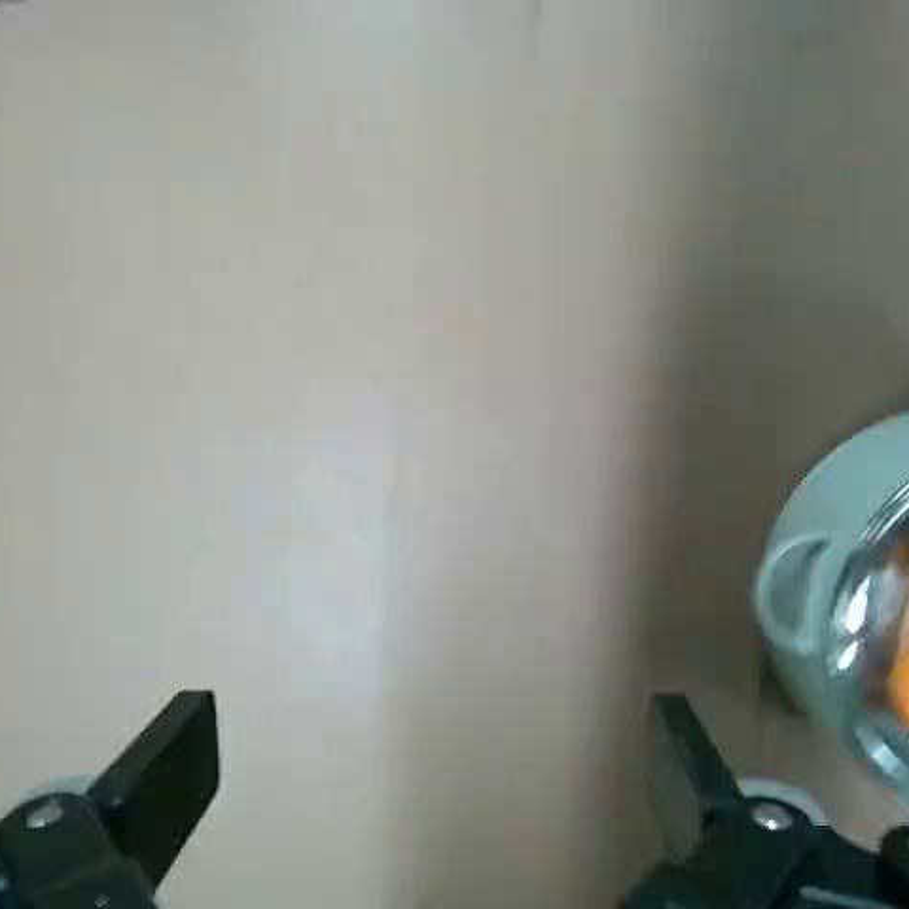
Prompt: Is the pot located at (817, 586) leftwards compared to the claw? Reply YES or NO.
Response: NO

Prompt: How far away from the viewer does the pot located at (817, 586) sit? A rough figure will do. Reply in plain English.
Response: Somewhere near 413 mm.

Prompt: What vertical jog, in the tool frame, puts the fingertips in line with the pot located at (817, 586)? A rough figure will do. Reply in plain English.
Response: Go 50 mm down.

